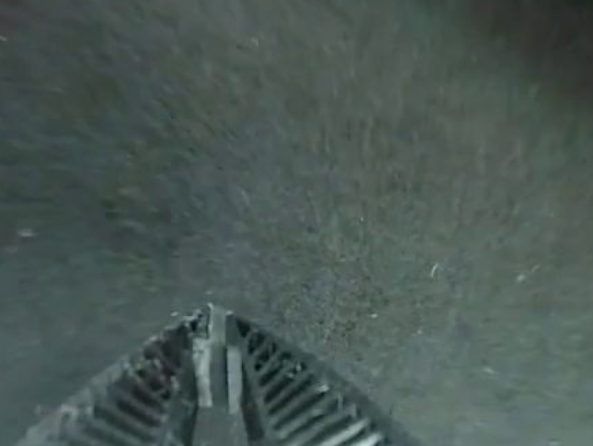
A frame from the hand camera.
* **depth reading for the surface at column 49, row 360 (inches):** 6
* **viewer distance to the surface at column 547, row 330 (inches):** 6
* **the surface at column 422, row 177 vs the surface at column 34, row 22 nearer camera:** surface at column 34, row 22
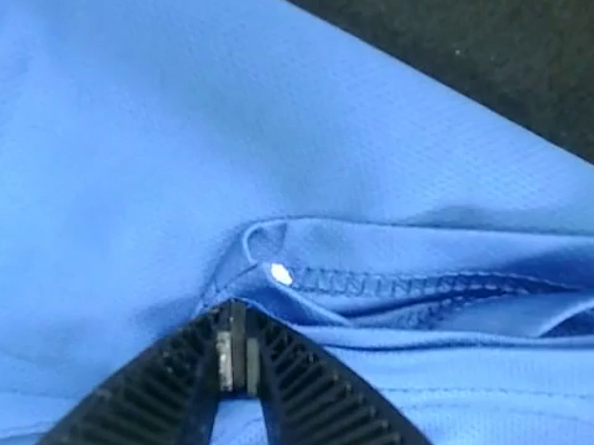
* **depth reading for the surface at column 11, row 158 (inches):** 5
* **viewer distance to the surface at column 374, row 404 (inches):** 4
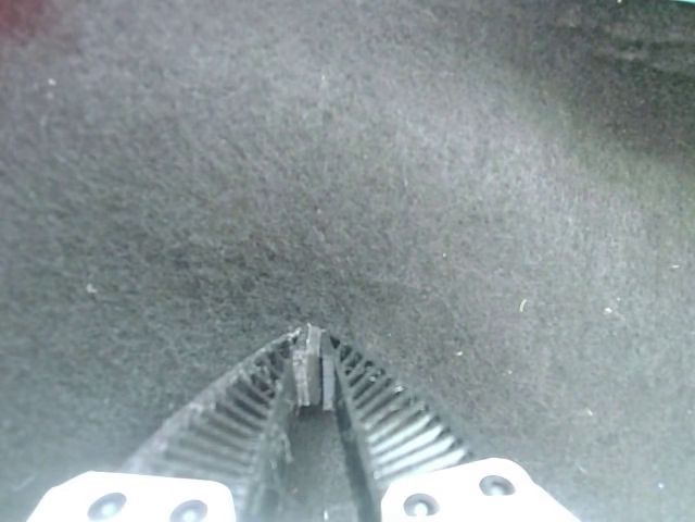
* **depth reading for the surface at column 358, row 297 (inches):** 5
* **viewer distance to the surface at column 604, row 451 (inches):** 5
